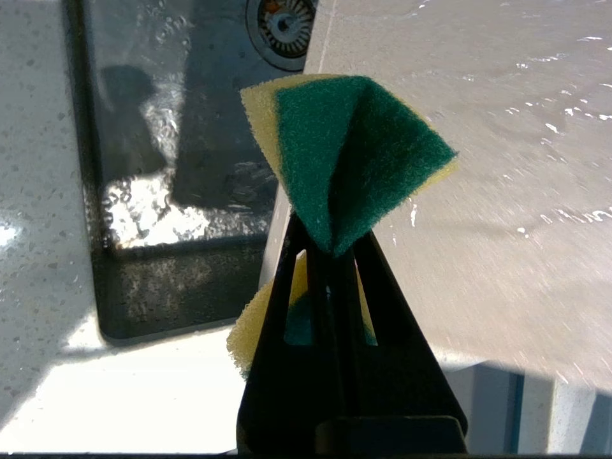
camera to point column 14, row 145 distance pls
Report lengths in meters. ~0.230 metres
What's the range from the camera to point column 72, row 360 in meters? ~0.249 metres
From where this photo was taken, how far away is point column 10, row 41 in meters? ~0.229 metres
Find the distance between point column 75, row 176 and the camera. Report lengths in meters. ~0.241 metres
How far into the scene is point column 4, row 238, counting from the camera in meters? ~0.227 metres
